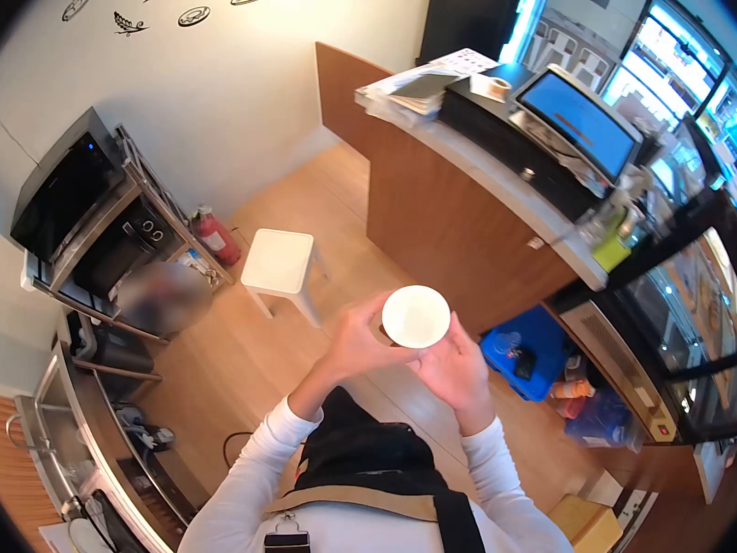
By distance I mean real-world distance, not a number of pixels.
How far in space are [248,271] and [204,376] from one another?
2.413 ft

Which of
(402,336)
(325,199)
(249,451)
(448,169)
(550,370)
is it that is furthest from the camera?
(325,199)

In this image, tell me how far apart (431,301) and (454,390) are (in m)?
0.123

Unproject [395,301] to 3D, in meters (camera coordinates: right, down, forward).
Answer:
(0.029, 0.027, 0.303)

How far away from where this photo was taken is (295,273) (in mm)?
997

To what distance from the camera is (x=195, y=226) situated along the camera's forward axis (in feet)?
3.486

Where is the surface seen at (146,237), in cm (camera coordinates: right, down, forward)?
(-87.2, -14.9, 85.2)

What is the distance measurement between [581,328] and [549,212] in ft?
1.218

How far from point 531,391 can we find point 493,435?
35.99 inches

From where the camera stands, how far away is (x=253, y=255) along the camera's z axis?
1.012m

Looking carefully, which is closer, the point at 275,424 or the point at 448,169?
the point at 275,424

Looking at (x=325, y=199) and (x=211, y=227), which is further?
(x=325, y=199)

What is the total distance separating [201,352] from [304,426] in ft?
4.076

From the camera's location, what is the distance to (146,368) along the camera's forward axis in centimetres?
115.1

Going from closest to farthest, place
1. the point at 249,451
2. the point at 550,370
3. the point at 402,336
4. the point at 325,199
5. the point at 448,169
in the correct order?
the point at 402,336
the point at 249,451
the point at 448,169
the point at 550,370
the point at 325,199

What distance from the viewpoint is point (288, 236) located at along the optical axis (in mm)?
1009

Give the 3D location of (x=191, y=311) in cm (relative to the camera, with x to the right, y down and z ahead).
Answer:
(-89.8, 18.0, 122.7)

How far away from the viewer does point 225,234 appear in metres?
1.268

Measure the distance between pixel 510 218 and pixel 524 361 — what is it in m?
0.752

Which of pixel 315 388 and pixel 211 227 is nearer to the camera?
pixel 315 388

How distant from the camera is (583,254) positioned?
485 millimetres

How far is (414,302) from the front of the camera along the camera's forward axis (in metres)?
0.300

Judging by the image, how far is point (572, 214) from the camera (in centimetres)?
48.1
